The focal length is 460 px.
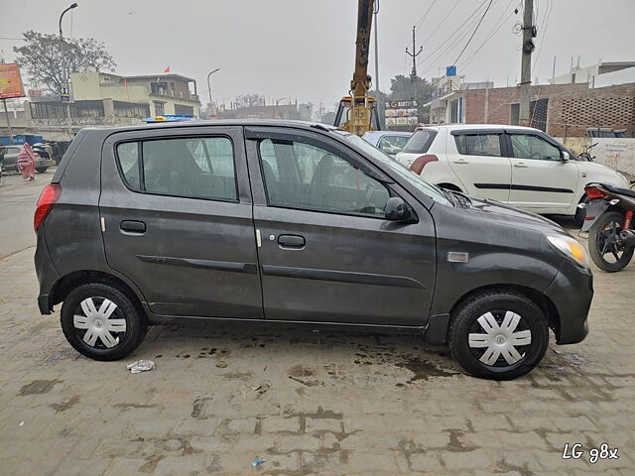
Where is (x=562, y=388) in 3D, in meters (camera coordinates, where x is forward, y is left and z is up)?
(3.21, -1.70, -1.04)

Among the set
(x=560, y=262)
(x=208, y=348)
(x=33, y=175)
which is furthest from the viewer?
(x=33, y=175)

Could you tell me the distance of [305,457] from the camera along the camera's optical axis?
101 inches

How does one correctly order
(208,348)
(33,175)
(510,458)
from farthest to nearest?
(33,175), (208,348), (510,458)

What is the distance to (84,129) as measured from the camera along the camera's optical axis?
3.62 metres

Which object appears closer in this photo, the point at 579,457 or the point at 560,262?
the point at 579,457

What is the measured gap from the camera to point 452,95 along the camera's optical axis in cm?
3594

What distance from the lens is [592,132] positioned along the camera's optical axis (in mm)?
20266

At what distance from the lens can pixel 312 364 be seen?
353 cm

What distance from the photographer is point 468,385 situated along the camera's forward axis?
10.6 ft

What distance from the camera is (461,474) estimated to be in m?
2.43

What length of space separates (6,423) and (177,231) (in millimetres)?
1595

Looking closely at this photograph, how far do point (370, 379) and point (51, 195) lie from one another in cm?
273

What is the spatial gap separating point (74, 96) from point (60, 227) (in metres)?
57.8

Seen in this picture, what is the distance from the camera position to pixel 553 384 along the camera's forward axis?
3.26m

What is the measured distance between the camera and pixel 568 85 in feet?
109

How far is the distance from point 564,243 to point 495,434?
140 cm

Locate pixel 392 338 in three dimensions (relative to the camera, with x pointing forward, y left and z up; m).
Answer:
(3.96, -0.64, -0.86)

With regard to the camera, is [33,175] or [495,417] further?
[33,175]

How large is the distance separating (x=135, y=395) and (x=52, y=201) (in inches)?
61.5

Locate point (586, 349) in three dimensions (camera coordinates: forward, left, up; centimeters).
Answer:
(380, -221, -92)

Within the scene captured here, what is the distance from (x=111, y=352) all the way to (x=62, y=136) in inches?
1736

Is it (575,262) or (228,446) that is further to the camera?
(575,262)
